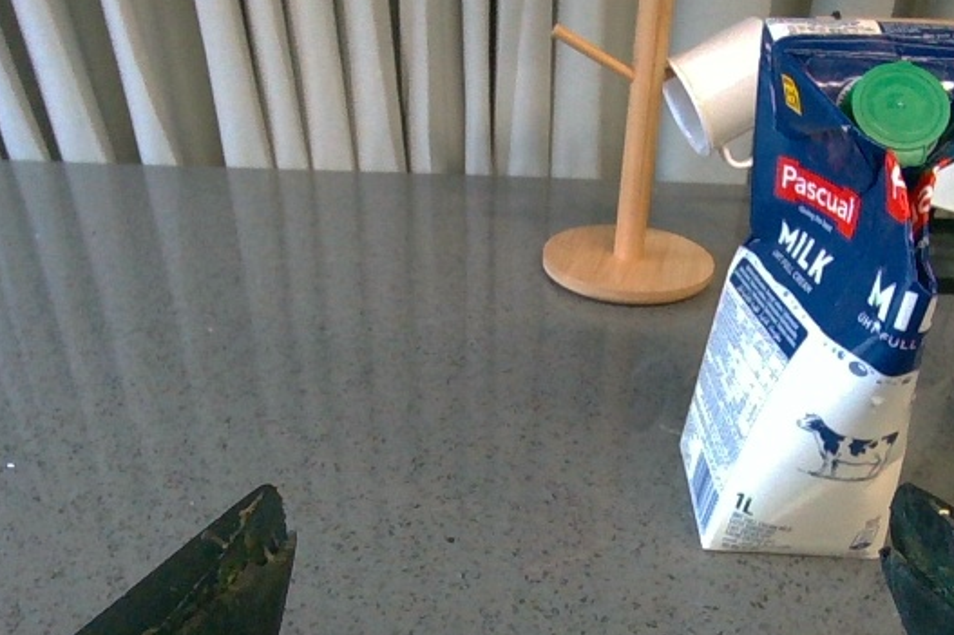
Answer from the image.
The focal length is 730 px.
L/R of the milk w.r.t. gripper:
Right.
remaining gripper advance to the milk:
13.9 cm.
